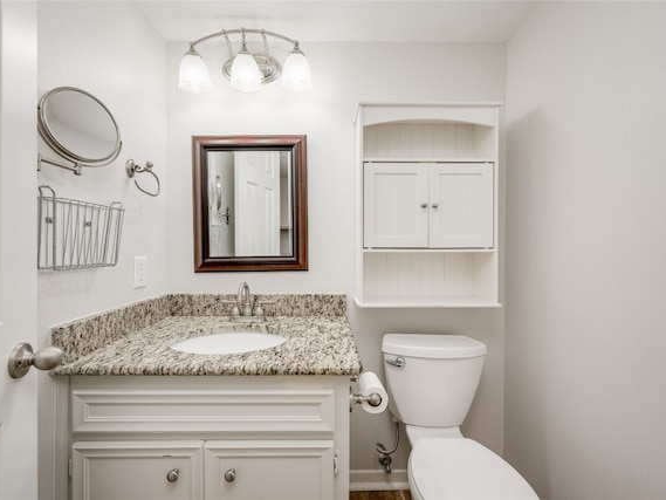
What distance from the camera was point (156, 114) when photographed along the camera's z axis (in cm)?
146

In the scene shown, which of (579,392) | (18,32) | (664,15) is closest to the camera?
(18,32)

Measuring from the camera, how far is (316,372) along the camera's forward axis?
3.09 ft

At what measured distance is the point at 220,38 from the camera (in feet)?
4.98

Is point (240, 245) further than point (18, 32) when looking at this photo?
Yes

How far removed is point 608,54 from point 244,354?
1.44m

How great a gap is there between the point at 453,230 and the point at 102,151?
1322 mm

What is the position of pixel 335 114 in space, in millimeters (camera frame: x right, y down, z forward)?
(9, -637, 1582)

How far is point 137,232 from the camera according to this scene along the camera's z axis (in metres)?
1.34

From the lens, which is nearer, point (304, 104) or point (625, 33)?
point (625, 33)

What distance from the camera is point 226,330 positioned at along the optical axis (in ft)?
4.45

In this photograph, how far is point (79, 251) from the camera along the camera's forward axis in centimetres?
100

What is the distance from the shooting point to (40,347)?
2.88ft

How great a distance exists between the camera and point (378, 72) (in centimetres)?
160

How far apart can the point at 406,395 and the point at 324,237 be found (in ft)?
2.53

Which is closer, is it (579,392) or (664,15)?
(664,15)

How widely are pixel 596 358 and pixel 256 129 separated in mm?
1567

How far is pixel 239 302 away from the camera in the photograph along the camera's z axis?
148 cm

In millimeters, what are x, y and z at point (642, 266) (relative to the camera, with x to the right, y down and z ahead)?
(841, 45, 950)

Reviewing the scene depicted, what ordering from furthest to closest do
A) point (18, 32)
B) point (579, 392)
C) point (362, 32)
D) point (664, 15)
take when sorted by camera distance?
point (362, 32) > point (579, 392) > point (664, 15) > point (18, 32)

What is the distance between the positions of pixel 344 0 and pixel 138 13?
0.83 meters

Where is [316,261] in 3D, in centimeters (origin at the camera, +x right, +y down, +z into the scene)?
(-8, 6, 160)

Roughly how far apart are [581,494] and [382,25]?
1927 millimetres
